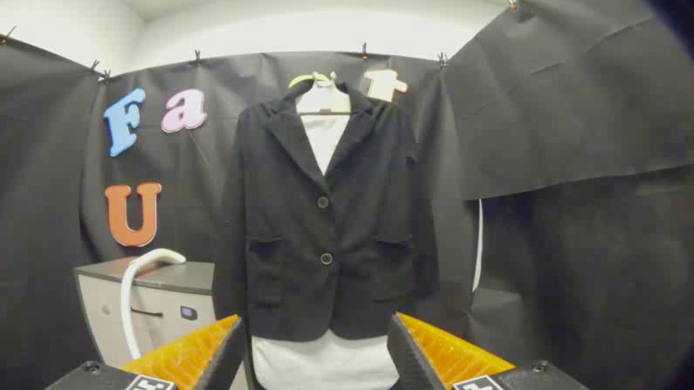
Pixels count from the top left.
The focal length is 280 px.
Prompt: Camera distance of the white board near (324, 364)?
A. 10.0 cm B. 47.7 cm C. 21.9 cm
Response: B

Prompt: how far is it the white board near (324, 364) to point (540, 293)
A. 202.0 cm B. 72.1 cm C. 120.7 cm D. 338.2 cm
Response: B

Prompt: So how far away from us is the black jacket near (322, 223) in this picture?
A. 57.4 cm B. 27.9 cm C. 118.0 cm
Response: A

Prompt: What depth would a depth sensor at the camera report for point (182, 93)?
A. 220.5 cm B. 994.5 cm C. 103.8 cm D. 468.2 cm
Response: C

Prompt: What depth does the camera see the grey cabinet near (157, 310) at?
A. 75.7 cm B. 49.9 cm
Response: B

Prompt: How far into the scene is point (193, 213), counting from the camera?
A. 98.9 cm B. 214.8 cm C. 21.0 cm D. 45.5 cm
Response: A

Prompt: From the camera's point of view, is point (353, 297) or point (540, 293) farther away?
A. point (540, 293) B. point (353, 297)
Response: A

